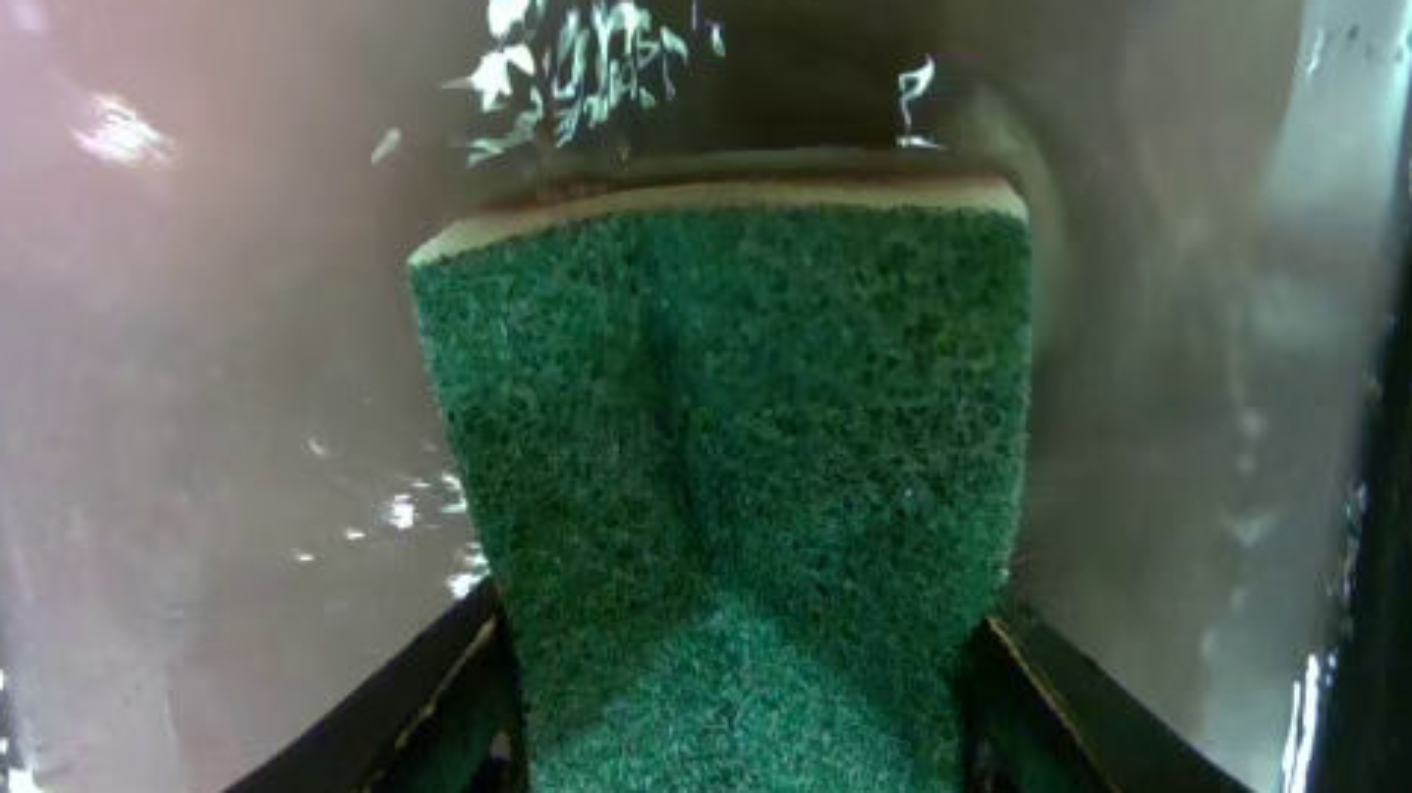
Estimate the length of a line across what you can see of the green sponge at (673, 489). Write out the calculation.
Actual size ≈ 4.7 cm
Edge pixels: (470, 489), (1018, 489)
Apparent size = 1018 - 470 = 548 px
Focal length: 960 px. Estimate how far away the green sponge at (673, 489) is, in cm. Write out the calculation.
Distance = focal length × actual size / apparent size = 960 × 4.7 / 548 = 8.2 cm
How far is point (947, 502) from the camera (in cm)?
8.1
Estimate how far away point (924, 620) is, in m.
0.084
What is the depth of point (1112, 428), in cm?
11.2
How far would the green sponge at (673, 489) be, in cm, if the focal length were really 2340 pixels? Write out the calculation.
Distance = focal length × actual size / apparent size = 2340 × 4.7 / 548 = 20.1 cm
